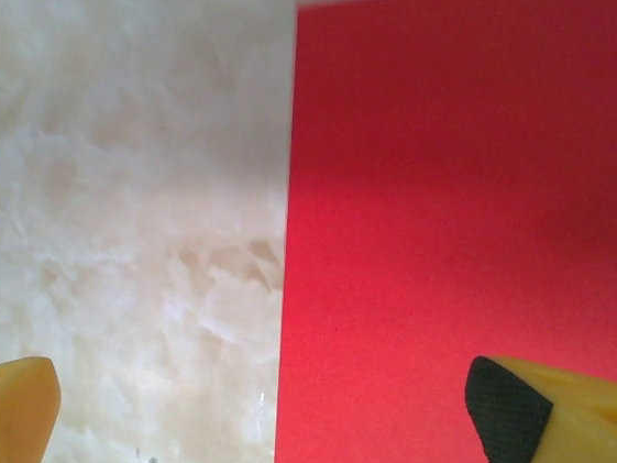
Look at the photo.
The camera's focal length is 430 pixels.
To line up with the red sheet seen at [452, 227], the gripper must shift right.
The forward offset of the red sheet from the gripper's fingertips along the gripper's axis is 0.057 m.
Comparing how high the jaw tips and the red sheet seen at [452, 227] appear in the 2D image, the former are lower.
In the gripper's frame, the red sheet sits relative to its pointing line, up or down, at 0.007 m up.
